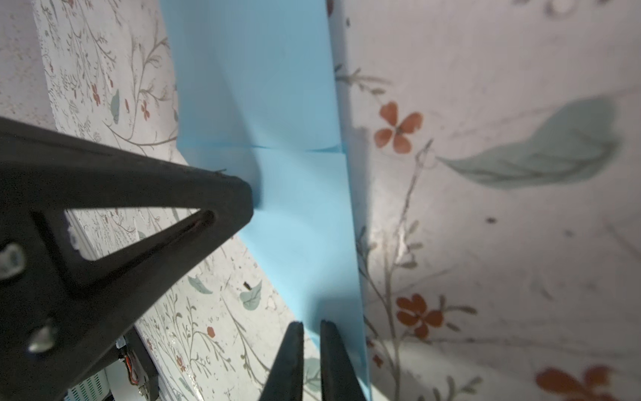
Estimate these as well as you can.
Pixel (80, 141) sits 0.07 m from the camera.
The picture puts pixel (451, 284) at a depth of 0.07 m.
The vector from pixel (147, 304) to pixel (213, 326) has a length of 0.10 m.
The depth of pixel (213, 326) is 0.16 m.
